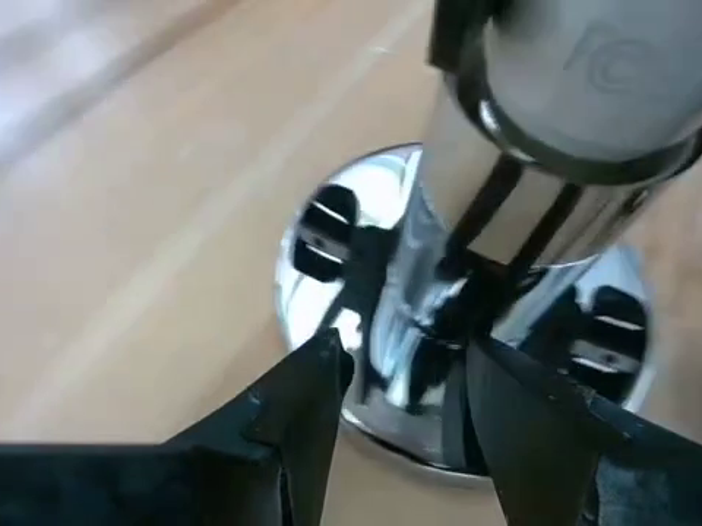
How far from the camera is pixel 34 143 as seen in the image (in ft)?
0.47

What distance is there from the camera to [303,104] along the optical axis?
16.2 centimetres

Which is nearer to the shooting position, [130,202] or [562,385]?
[562,385]

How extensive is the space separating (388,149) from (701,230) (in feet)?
0.33

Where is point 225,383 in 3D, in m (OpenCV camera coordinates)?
(-0.030, 0.029, 0.113)

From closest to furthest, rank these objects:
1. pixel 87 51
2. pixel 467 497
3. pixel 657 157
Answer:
1. pixel 657 157
2. pixel 467 497
3. pixel 87 51

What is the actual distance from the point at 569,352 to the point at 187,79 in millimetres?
147

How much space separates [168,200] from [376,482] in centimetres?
9.5

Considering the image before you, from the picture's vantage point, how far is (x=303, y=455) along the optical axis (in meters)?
0.07

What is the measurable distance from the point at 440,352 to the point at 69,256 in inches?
3.97

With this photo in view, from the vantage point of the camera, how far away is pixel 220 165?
146 millimetres

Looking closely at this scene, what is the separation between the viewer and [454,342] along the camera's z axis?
0.11 metres

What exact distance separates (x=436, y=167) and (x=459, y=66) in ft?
0.06

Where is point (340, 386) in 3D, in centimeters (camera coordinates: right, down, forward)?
(-0.2, 2.6, 10.1)

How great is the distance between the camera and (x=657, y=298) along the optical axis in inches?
5.31

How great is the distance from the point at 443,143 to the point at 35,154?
13.1cm

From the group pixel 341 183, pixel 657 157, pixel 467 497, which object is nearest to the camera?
pixel 657 157

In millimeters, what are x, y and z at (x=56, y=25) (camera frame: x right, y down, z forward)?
(-109, -88, 172)

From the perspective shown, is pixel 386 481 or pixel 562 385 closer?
pixel 562 385

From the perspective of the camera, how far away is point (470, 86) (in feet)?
0.22

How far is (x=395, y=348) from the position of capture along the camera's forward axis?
110 mm

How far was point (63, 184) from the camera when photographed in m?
0.14

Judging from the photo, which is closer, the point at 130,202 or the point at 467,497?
the point at 467,497
